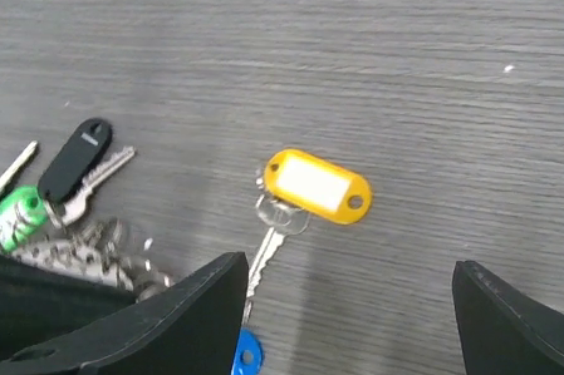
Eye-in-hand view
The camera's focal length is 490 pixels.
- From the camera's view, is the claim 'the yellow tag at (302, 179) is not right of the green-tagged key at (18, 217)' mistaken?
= yes
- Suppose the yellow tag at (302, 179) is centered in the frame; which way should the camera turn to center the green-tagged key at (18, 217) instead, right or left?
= left
